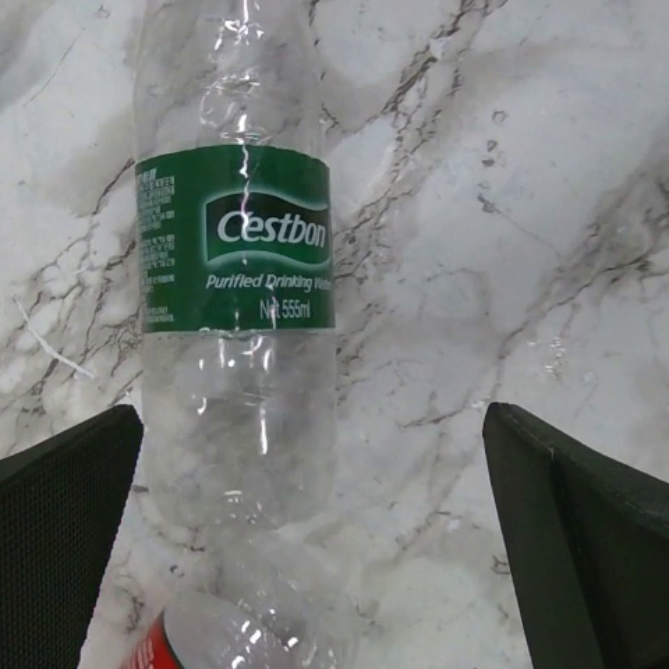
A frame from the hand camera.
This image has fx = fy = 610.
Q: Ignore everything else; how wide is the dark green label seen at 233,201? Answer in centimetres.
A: 6.0 cm
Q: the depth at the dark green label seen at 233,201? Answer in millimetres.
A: 177 mm
